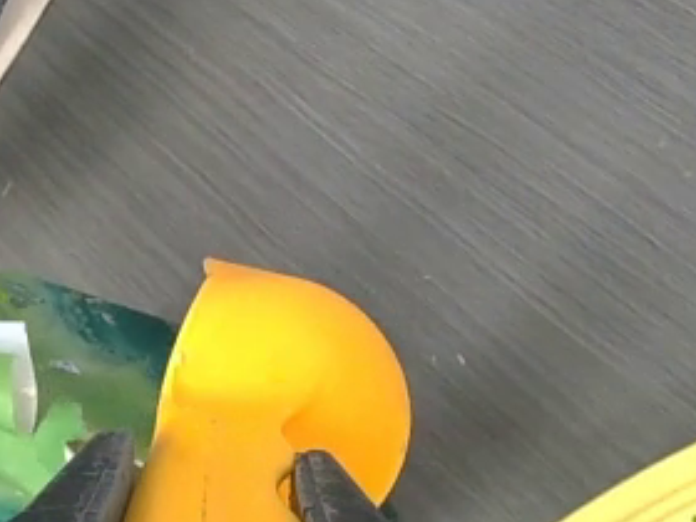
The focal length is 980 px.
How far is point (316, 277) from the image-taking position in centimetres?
54.0

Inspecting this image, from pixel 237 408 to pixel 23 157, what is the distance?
0.498m

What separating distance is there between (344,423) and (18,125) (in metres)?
0.507

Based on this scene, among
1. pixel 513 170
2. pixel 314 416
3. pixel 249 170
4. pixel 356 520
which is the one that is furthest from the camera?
pixel 249 170

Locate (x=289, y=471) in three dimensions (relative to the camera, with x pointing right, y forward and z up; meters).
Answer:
(-0.008, 0.134, -0.029)

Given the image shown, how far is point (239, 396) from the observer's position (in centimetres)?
16.6

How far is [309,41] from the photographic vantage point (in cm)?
58.9

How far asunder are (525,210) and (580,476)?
140 mm

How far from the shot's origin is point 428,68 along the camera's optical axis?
1.852 feet

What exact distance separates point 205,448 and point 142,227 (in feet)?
1.477

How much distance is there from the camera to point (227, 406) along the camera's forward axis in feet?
0.530

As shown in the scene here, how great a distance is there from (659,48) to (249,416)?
437 millimetres

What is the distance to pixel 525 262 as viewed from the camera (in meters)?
0.516

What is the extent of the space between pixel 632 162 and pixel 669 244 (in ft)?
0.156

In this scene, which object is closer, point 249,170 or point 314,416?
point 314,416

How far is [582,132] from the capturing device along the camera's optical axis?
1.743 feet

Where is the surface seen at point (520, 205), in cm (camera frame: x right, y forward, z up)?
(8.8, 52.7, 2.8)

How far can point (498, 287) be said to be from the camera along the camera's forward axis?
1.691 feet

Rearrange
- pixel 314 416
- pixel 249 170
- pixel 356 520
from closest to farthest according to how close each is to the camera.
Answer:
pixel 356 520 → pixel 314 416 → pixel 249 170

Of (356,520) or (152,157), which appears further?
(152,157)

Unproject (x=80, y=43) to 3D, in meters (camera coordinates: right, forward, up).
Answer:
(-0.174, 0.629, 0.141)

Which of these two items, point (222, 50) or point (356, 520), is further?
point (222, 50)

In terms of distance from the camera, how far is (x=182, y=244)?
56.7cm
